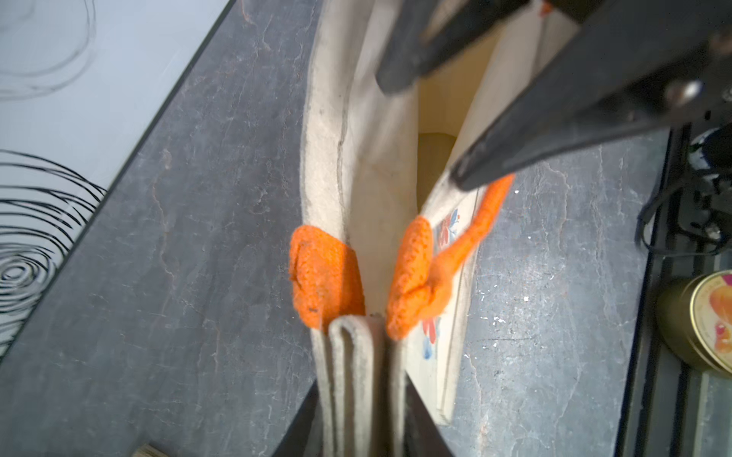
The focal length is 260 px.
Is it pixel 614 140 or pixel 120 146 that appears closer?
pixel 614 140

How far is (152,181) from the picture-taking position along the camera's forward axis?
38.8 cm

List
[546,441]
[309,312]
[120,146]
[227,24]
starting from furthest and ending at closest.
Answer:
1. [227,24]
2. [120,146]
3. [546,441]
4. [309,312]

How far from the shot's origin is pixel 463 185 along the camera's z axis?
0.300 feet

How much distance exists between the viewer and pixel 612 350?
0.920 feet

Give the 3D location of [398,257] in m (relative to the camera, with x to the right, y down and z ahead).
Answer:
(0.012, 0.008, 0.087)

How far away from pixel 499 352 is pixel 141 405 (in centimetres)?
42.9

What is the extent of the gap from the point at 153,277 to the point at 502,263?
46.0 cm

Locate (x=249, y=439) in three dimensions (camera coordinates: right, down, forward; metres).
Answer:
(-0.129, 0.222, 0.290)

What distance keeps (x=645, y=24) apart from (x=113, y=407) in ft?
1.668

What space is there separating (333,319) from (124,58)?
0.537 m

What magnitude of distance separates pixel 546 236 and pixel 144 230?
1.793ft

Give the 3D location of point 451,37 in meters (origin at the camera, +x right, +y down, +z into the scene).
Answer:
(0.039, -0.080, 0.113)

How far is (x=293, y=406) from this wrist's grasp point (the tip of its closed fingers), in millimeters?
257

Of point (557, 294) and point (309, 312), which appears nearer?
point (309, 312)

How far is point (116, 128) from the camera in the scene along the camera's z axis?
403mm

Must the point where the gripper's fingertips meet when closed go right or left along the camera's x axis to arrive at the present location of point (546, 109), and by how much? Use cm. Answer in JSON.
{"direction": "right", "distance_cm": 4.9}

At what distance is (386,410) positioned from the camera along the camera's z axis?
0.074m

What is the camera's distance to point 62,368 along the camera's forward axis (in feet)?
1.081

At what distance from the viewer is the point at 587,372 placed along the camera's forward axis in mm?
277

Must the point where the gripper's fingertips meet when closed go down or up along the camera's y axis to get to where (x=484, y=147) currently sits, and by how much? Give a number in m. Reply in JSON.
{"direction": "up", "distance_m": 0.075}

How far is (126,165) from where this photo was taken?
1.360 feet

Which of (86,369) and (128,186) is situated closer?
(86,369)

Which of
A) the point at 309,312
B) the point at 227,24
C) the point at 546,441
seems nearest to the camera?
the point at 309,312

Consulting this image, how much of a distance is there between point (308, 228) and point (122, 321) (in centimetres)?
40.4

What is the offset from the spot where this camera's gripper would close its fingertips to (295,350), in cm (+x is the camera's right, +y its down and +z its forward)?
(-8.3, 8.5, 21.4)

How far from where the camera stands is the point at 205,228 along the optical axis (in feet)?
1.184
